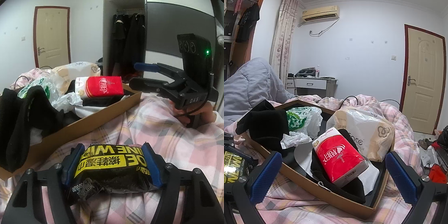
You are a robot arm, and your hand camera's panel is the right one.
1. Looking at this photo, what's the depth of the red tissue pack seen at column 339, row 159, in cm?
about 15 cm
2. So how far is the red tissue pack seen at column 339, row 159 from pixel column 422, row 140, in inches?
about 77 in
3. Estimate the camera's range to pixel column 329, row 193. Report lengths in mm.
about 120 mm
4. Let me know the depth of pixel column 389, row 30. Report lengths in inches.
about 71 in
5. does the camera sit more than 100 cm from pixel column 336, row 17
yep
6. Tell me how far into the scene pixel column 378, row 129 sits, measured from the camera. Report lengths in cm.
about 23 cm
